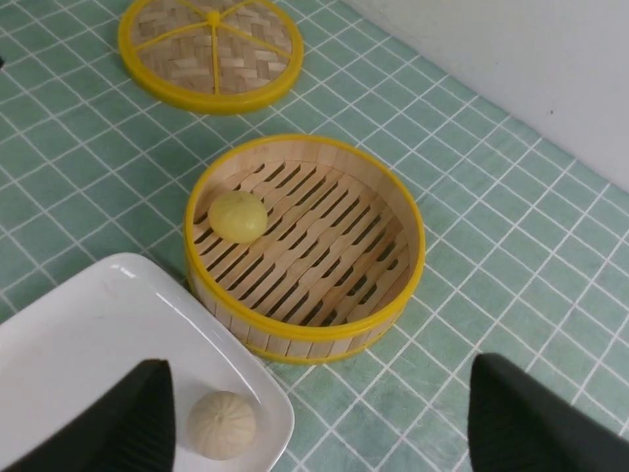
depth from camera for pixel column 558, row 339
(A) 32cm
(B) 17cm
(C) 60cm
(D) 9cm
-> C
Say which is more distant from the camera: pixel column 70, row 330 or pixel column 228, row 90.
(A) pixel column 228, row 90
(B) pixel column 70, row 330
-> A
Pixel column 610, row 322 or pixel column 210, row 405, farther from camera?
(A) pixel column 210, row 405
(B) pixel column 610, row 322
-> B
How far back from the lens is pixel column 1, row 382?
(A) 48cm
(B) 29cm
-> A
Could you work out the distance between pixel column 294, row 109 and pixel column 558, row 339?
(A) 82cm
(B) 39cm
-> B
